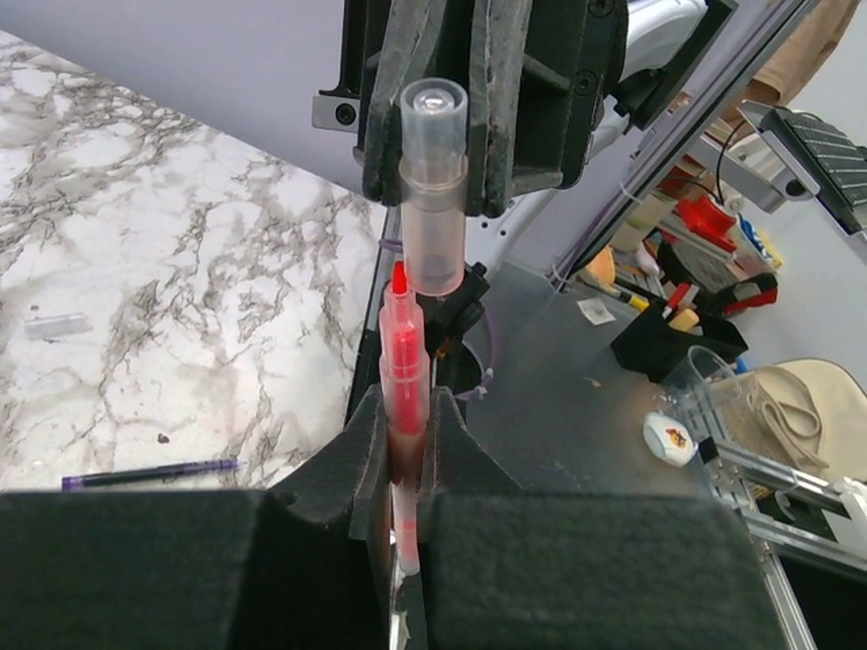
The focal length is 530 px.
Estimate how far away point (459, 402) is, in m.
0.587
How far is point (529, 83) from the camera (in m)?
0.123
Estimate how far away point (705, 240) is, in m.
1.372
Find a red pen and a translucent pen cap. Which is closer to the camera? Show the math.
Red pen: at (400, 359), depth ≈ 9.7 cm
Translucent pen cap: at (435, 205), depth ≈ 7.3 cm
Depths: 7.3 < 9.7
Answer: translucent pen cap
